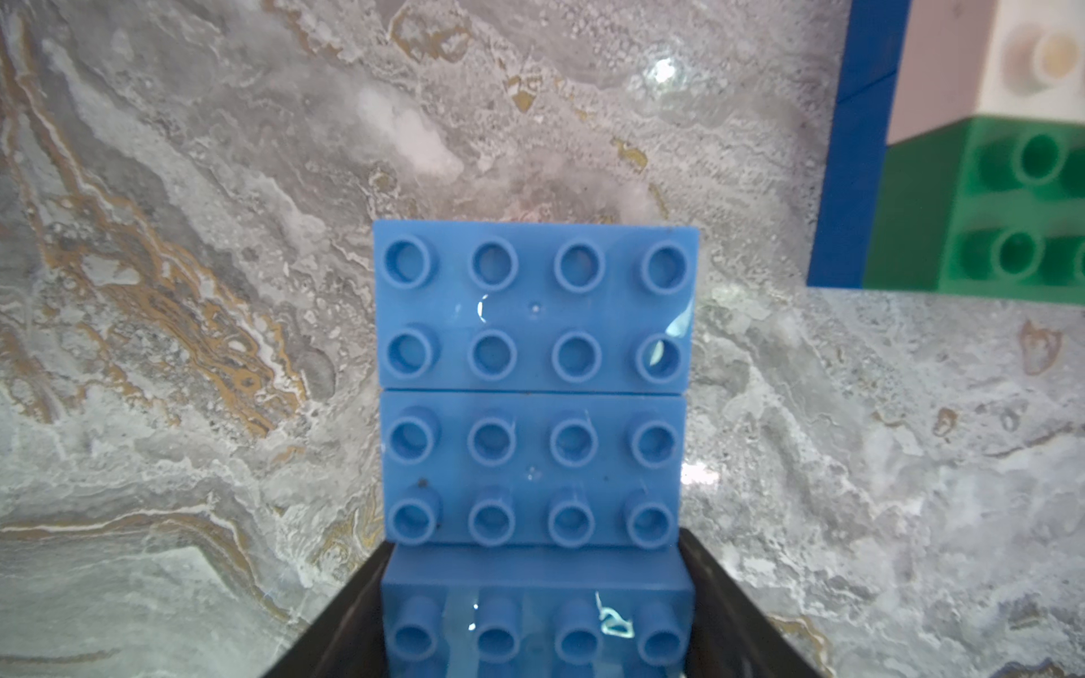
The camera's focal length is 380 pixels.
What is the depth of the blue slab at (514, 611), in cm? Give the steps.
Real size ≈ 5.9 cm
Edges: (383, 611), (692, 611)
Size in pixels = 692 − 383 = 309 px
Depth = focal length × real size / size in pixels = 380 × 5.9 / 309 = 7.3 cm
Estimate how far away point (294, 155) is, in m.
0.11
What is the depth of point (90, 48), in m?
0.10
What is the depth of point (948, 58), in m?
0.08
